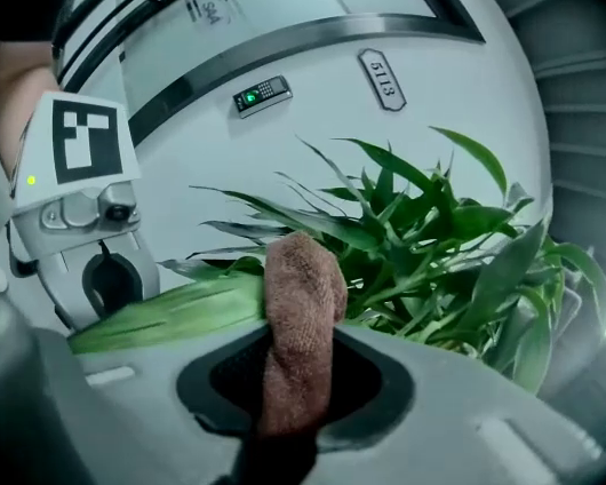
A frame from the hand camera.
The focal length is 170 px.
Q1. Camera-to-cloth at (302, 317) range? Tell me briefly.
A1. About 7.7cm.

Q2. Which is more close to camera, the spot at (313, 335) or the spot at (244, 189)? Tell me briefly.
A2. The spot at (313, 335), I think.

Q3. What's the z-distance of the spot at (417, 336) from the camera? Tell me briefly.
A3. Roughly 13.8cm.

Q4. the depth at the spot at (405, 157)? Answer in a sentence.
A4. It's 53.2cm away.

